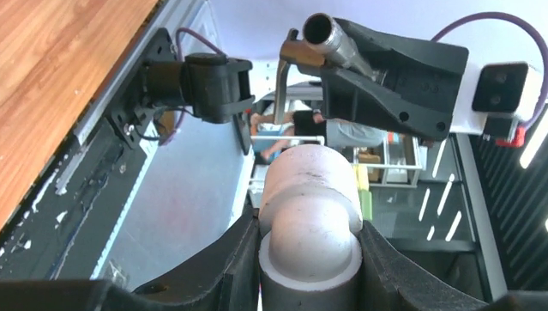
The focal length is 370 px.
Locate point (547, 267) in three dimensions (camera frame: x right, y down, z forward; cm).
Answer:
(248.4, 101.6, 307.0)

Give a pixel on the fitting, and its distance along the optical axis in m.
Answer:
(310, 241), 0.102 m

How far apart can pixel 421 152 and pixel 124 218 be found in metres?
4.531

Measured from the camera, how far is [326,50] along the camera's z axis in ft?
0.796

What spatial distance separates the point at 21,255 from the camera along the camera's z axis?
0.351 metres

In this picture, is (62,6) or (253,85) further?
(253,85)

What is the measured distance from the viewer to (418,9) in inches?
27.67

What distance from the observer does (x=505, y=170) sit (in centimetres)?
381.5

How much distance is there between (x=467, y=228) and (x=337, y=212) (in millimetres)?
4674

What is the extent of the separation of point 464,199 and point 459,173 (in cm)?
33.6

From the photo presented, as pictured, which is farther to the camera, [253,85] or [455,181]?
[455,181]

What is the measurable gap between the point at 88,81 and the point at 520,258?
13.881ft

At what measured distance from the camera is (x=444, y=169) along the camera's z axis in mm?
4475

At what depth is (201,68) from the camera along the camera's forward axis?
478mm

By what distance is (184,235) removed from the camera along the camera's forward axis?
0.682 m

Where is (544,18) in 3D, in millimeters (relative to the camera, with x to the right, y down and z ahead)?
(521, -265, 667)

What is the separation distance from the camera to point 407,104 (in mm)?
269

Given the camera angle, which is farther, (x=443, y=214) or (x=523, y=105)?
(x=443, y=214)
